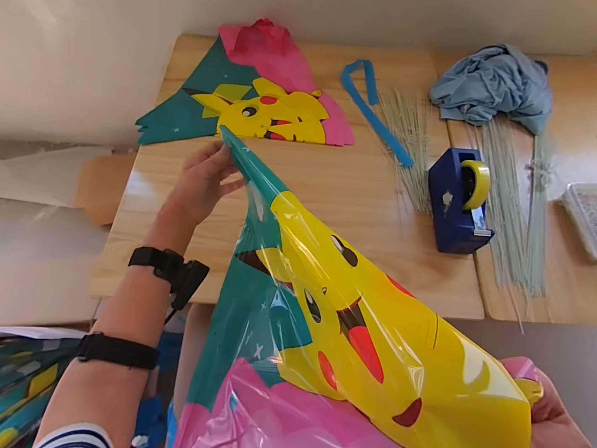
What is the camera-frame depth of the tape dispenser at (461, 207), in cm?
54.2
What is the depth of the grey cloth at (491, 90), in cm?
70.9
